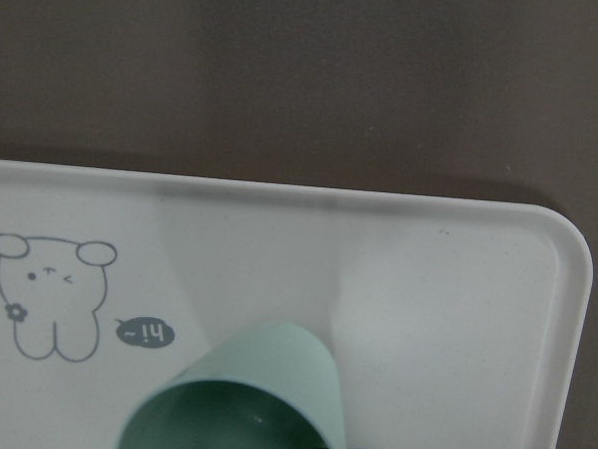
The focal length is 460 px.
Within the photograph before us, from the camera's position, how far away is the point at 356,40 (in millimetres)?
203

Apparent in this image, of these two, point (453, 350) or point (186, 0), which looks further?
point (453, 350)

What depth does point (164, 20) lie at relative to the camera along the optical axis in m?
0.202

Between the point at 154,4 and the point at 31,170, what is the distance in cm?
9.2

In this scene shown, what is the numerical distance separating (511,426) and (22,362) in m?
0.250

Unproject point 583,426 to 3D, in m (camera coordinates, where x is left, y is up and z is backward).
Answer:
(-0.147, -0.104, -0.238)

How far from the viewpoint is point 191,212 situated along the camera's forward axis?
21.7 cm

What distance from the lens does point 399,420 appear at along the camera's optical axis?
0.236 metres

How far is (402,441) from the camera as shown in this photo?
9.36 inches

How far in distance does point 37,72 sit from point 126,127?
0.045 metres

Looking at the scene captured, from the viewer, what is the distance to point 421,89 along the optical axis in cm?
20.6

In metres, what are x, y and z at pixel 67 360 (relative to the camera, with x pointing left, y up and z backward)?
(0.116, -0.068, -0.233)

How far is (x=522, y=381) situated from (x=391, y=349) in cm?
6.8

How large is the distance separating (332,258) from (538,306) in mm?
102

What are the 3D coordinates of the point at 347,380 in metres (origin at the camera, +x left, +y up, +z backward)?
(-0.024, -0.078, -0.232)

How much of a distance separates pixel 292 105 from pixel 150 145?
0.068m

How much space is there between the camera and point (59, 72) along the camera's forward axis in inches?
8.18

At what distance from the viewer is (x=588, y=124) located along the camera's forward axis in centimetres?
20.8

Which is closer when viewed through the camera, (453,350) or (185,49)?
(185,49)

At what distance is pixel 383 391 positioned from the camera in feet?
0.764
